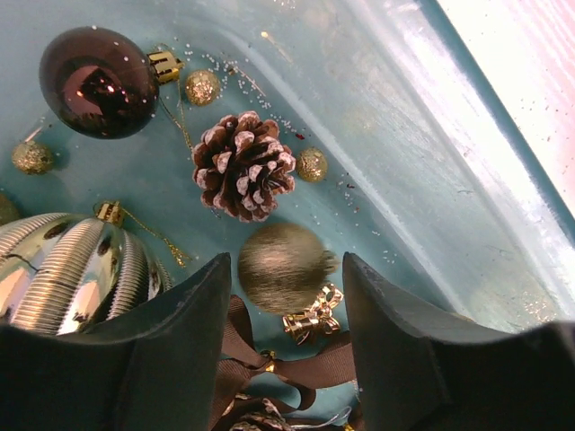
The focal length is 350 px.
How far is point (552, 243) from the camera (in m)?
0.178
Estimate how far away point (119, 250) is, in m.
0.117
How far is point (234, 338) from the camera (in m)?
0.159
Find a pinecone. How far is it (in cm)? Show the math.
Pixel: (244, 166)
Endpoints: (244, 112), (244, 221)
Size in the image = 221 - 112 = 109 px
Physical size ~ 3.9 cm
Depth = focal length * physical size / size in the image = 350 * 3.9 / 109 = 12.5 cm
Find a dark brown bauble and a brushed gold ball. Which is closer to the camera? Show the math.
Dark brown bauble: at (99, 83), depth ~ 11.3 cm
Brushed gold ball: at (202, 84), depth ~ 13.3 cm
Compare the depths: 11.3 < 13.3
Closer to the camera: dark brown bauble
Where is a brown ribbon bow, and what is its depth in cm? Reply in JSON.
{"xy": [330, 368], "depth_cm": 17.2}
